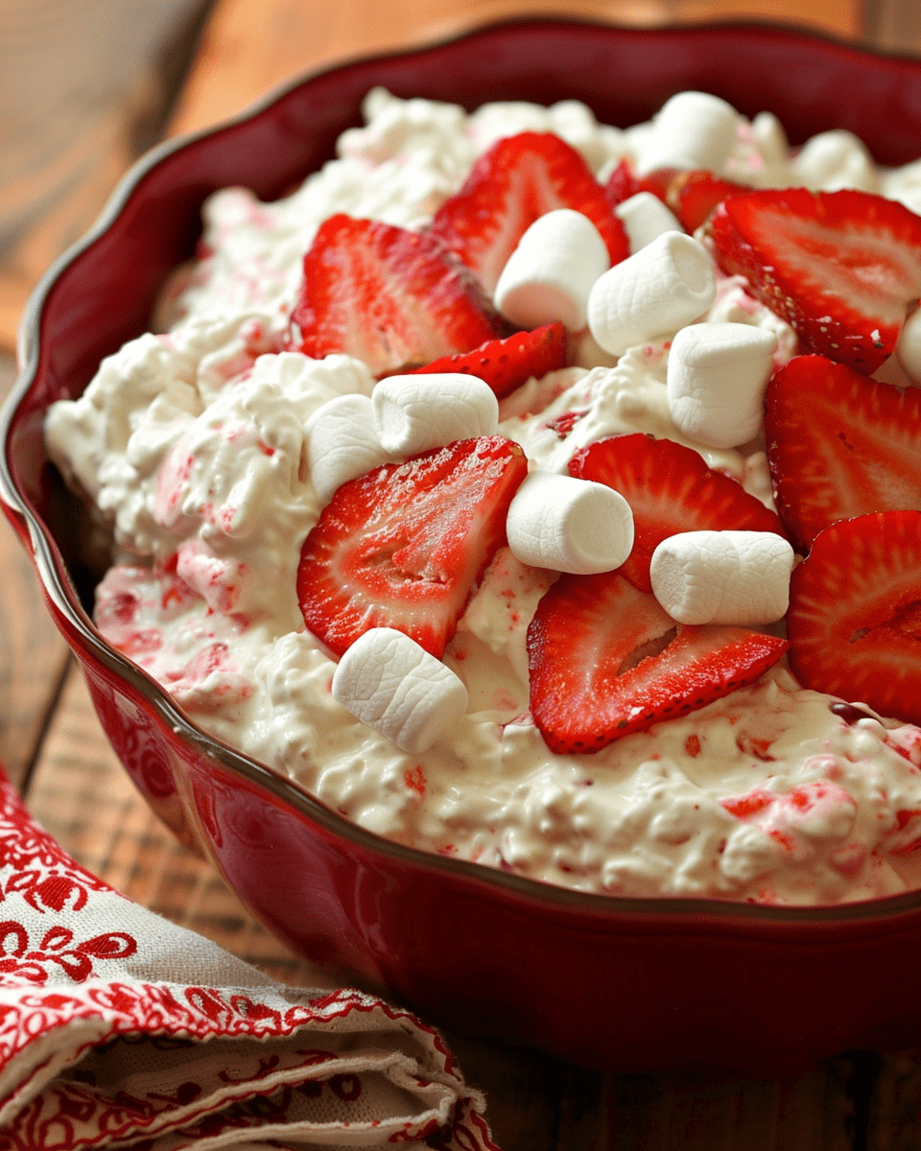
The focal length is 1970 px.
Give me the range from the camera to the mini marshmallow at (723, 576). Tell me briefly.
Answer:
Looks like 20.3 cm.
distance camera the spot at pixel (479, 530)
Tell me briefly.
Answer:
About 21.0 cm.
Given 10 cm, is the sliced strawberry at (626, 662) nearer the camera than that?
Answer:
nope
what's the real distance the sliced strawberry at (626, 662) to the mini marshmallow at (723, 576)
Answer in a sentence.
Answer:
It's about 1.4 cm.
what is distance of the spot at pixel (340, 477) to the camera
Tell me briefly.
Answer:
Around 21.7 cm.
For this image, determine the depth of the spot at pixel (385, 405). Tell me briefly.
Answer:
Approximately 21.6 cm.
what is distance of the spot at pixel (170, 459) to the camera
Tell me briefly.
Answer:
Roughly 22.5 cm from the viewpoint.
